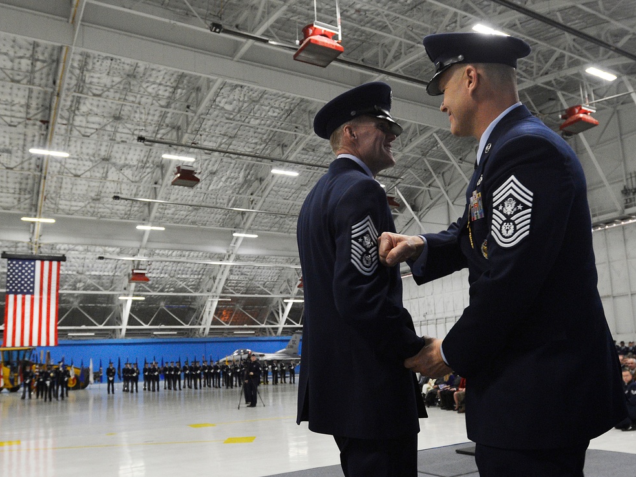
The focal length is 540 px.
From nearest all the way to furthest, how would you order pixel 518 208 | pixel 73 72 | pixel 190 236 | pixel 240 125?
1. pixel 518 208
2. pixel 73 72
3. pixel 240 125
4. pixel 190 236

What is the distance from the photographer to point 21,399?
18915 mm

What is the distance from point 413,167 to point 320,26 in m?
14.6

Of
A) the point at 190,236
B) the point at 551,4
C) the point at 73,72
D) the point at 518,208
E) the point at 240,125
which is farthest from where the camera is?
the point at 190,236

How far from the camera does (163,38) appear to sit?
13025mm

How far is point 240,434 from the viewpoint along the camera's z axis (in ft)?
26.6

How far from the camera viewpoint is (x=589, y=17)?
1463 centimetres

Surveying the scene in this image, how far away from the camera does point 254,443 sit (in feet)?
23.4

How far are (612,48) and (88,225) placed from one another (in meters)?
19.1

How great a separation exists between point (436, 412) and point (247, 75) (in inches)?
364

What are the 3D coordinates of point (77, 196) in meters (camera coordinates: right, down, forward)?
(-9.32, -1.64, 21.05)

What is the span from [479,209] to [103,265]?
84.2 ft

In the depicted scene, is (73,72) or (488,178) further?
(73,72)

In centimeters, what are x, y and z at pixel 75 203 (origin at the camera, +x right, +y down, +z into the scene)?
(-962, -140, 2162)

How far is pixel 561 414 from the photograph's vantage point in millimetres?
1089

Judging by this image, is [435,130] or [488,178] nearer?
[488,178]

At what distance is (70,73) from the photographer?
15306mm

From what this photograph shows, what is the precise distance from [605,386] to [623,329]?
1897cm

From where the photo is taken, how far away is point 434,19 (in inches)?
545

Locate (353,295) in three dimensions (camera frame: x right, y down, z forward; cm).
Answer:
(10, 15, 144)

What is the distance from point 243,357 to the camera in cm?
2610

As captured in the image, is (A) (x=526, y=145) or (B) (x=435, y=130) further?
(B) (x=435, y=130)

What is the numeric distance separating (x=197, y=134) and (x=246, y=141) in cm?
212
